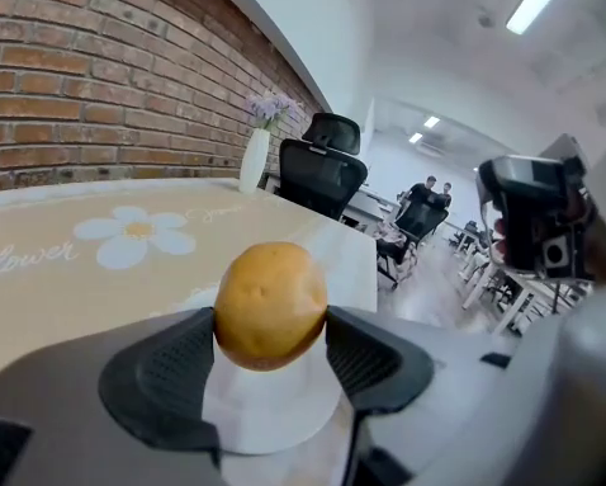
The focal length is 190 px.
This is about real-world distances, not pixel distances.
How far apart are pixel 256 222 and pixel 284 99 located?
38.2 cm

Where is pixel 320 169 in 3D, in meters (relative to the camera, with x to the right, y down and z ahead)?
(0.100, -0.394, 0.991)

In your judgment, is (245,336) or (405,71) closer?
(245,336)

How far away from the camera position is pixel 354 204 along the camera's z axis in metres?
1.18

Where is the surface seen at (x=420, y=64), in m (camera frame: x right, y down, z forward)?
(1.732, -2.320, 1.797)

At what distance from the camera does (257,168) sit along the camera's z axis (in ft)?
1.85

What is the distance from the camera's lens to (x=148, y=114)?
391 mm

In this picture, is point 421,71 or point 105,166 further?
point 421,71

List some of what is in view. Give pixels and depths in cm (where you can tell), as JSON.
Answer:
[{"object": "white vase", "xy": [254, 159], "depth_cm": 54.3}, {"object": "food", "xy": [269, 302], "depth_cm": 8.6}, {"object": "brick wall", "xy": [56, 80]}]

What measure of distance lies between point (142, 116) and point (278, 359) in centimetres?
69.8

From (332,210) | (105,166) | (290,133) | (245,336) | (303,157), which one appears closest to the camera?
(245,336)

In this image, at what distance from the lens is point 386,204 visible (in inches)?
133.49

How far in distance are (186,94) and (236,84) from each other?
273mm

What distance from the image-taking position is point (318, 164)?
3.210 feet

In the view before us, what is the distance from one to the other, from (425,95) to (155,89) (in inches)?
120.49

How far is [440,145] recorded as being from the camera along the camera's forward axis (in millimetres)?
4841

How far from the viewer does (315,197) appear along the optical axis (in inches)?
43.99

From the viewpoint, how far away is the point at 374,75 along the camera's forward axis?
207.0cm
